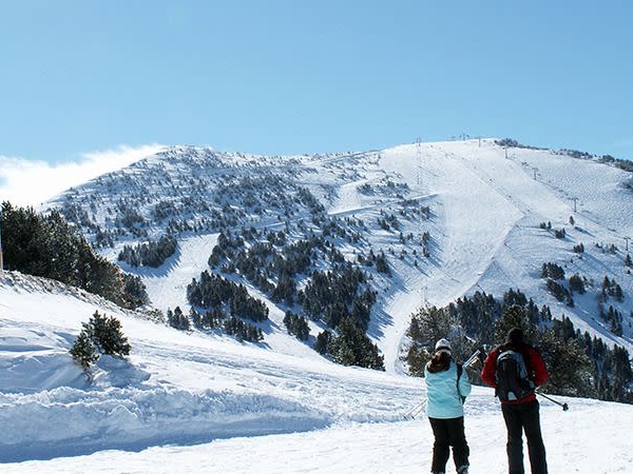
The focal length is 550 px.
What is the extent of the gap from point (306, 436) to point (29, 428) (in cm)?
578

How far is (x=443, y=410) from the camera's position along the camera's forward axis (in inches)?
298

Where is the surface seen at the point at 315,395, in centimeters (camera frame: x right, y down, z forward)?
(-1, 464, 1622)

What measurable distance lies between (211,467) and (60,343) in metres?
7.00

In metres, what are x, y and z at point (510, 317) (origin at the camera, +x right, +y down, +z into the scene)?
(13.09, 5.46, 37.55)

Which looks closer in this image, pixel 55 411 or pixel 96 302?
pixel 55 411

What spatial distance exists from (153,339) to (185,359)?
2985 mm

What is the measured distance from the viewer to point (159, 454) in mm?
10738

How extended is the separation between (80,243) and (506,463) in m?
42.8

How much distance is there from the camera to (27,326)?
1577 centimetres

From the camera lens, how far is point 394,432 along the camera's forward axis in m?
12.9

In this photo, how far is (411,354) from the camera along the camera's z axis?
46.8 meters

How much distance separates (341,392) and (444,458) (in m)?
9.79

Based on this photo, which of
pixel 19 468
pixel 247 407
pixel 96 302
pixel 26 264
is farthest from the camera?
pixel 26 264

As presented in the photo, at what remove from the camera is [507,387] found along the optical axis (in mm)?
6978

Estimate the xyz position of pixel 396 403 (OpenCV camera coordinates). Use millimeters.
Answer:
(2419, 5078, 16852)

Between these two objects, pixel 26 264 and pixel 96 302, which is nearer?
pixel 96 302

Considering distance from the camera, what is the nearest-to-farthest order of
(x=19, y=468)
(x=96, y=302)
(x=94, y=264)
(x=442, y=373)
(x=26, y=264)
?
(x=442, y=373) → (x=19, y=468) → (x=96, y=302) → (x=26, y=264) → (x=94, y=264)

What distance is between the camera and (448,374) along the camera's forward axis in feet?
24.9

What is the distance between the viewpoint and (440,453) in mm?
7580

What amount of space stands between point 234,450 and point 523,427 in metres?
6.25

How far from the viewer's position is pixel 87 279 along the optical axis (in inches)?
1716

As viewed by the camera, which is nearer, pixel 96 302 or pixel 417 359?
pixel 96 302
